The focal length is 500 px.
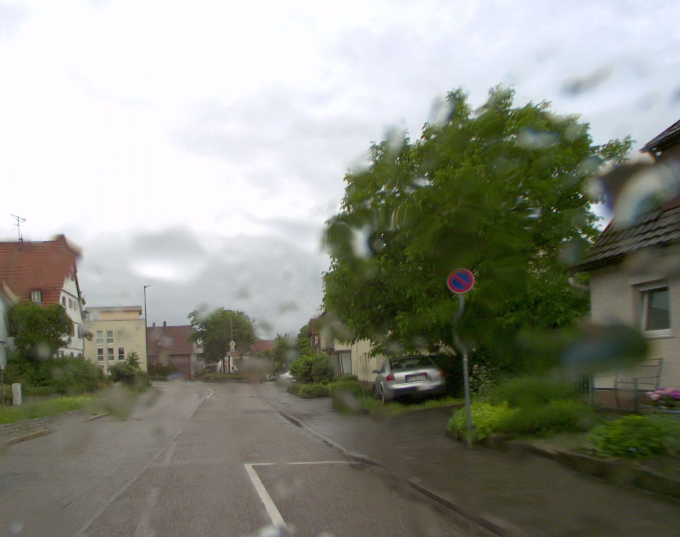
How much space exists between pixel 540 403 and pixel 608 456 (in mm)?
2904

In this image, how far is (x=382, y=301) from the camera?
16.4 metres

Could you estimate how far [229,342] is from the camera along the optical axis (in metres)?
64.5

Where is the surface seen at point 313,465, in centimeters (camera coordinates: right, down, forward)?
(-42, 311, 785)

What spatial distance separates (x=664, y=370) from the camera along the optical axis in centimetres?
1026

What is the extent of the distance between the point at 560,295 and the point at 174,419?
1159cm

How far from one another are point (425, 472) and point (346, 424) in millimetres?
6196

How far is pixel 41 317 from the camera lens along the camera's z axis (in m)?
25.1

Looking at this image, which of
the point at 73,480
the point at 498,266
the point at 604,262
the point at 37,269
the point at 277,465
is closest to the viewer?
the point at 73,480

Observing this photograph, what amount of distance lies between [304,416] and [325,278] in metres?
4.31

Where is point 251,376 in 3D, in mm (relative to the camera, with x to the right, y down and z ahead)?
(-10395, 12211, 57189)

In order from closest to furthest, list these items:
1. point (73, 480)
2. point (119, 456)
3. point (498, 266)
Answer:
point (73, 480) < point (119, 456) < point (498, 266)

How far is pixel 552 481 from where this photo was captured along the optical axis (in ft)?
20.8

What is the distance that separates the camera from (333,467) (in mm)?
7741

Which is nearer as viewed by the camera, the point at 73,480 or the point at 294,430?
the point at 73,480

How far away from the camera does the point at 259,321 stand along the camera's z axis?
5913 centimetres

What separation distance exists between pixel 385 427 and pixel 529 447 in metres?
4.29

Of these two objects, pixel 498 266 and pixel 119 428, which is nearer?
pixel 119 428

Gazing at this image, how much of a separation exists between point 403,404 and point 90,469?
33.7 ft

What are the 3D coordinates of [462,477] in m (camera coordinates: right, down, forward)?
(1.53, 2.65, 6.61)

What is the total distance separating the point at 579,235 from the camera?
1601cm

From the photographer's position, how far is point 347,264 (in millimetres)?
15216

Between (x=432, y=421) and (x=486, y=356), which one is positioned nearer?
(x=432, y=421)
